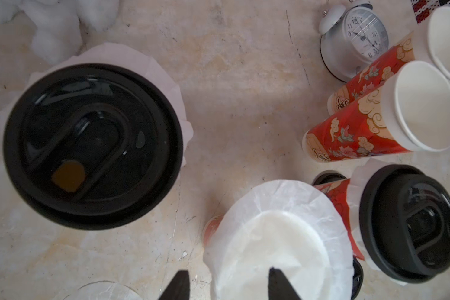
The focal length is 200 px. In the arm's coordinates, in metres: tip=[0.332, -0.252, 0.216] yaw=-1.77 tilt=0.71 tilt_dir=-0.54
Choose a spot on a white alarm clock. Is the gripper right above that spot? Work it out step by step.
White alarm clock: pixel (355, 36)
Where the gripper would land: (214, 263)
Gap right in the picture: about 0.276 m
Gap up in the picture: about 0.308 m
Picture right, in the arm's axes = (cos(yaw), sin(yaw)) = (cos(-1.77), sin(-1.77)) = (-0.198, -0.980)
Picture up, in the arm's axes = (-sin(yaw), cos(yaw)) = (0.980, -0.198)
Move = gap right * picture right + gap up * picture up = 0.276 * (-0.198, -0.980) + 0.308 * (0.980, -0.198) = (0.247, -0.331) m
Goal = tip + move = (0.332, -0.252) + (0.247, -0.331) = (0.579, -0.583) m
Distance to move = sqrt(0.247^2 + (-0.331)^2) = 0.413 m
Lined up (within 0.02 m)? 0.413 >= 0.02, so no
